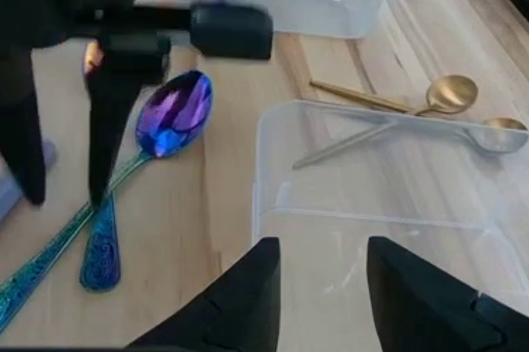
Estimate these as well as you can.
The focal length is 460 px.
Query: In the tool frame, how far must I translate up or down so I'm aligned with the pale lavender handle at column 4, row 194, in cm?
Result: Move the gripper 4.1 cm down.
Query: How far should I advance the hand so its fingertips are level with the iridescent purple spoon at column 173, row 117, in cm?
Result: Something like 18.7 cm.
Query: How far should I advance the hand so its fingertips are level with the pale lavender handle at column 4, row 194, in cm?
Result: Something like 13.2 cm.
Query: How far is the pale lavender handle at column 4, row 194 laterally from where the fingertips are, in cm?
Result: I'd say 16.5 cm left.
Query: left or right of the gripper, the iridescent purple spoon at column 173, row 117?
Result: Confirmed: left.
